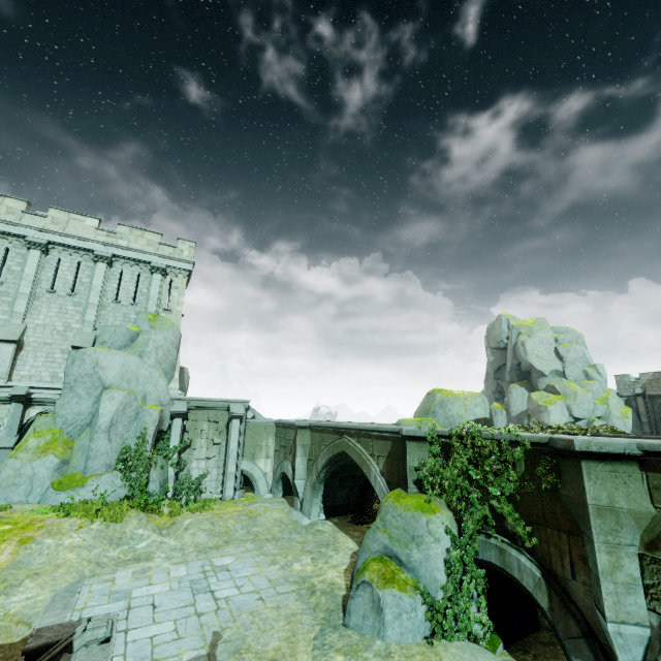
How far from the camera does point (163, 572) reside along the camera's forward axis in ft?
37.3

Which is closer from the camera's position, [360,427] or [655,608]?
[655,608]

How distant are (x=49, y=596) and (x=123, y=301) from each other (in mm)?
15517

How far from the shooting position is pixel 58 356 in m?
18.5

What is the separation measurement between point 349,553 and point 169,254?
20.6 metres

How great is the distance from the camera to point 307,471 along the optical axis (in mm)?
18047

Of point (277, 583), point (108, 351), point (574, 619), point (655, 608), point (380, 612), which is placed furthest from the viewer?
point (108, 351)

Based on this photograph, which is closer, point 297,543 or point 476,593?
point 476,593

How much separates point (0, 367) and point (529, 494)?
77.4 ft

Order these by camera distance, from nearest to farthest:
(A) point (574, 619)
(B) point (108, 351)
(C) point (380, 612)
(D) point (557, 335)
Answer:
(A) point (574, 619) < (C) point (380, 612) < (B) point (108, 351) < (D) point (557, 335)

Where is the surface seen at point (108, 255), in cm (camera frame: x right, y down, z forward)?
(-1376, -465, 2053)

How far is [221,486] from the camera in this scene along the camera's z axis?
2072 cm

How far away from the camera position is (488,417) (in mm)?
14133

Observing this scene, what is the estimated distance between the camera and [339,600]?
953 cm

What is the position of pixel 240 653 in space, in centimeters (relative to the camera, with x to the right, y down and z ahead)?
(-208, 743, 761)

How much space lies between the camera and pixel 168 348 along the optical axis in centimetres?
2062

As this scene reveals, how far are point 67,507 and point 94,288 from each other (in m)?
12.2

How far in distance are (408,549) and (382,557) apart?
90 cm

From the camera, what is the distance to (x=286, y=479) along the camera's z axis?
21.4 m

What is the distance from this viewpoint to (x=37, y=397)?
57.4 feet

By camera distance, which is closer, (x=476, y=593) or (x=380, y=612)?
(x=380, y=612)

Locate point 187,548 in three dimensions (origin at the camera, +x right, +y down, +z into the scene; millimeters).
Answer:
(-5799, 8856, 13398)

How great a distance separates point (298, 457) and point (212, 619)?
380 inches
